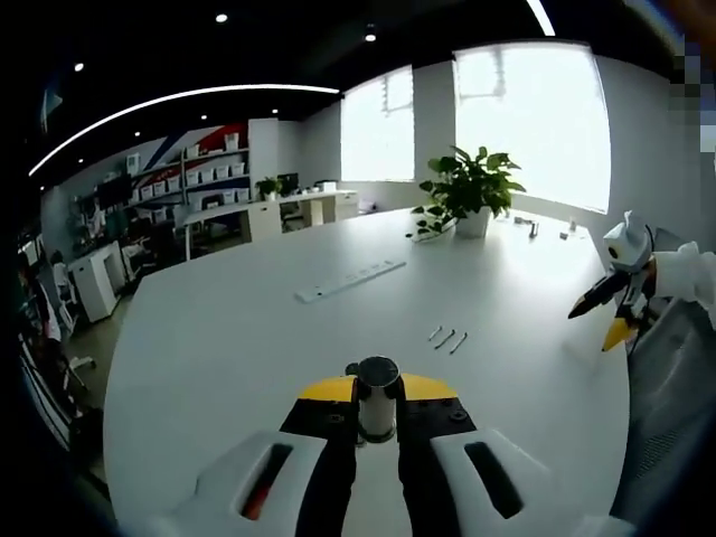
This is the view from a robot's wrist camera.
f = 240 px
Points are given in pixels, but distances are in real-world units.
[INFO] est. distance the point at (x=376, y=405) to the point at (x=376, y=72): 4103 millimetres
[INFO] est. distance the point at (x=261, y=324) to the point at (x=359, y=342): 178 millimetres
[INFO] est. distance the point at (x=535, y=148) to the point at (x=496, y=264): 2050 millimetres
